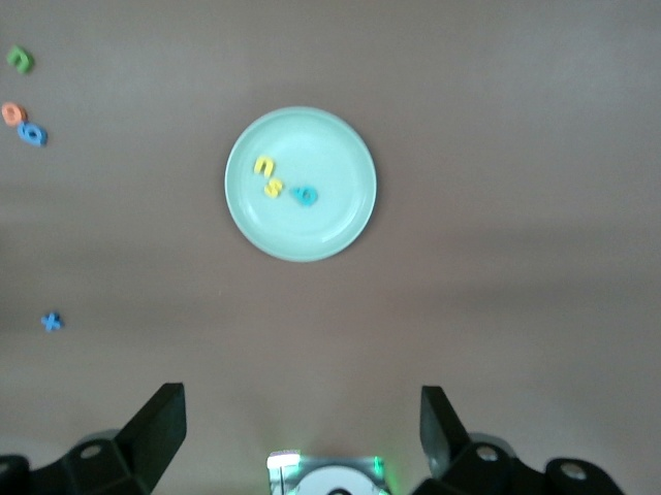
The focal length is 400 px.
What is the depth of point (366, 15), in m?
0.489
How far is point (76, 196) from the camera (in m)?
0.563
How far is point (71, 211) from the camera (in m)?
0.570
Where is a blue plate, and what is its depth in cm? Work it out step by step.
Location: (317, 154)
Edges: (301, 107), (301, 261)
Size in the image = 261 - 107 = 154 px
True size: about 20.2 cm
Distance = focal length * true size / size in the image = 400 * 20.2 / 154 = 52.5 cm
